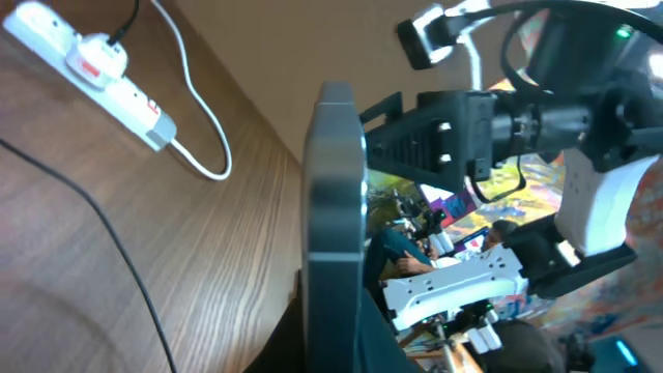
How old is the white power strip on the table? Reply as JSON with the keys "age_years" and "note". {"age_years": null, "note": "The age can't be told from the photo."}
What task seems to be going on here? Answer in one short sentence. A robot seems to be working at a table with a power strip, perhaps plugging in or unplugging a plug.
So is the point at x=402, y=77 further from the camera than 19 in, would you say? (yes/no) yes
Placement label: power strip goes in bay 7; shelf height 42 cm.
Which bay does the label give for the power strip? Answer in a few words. Bay 7.
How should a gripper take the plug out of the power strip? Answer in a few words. Grip the plug body, not the cord.
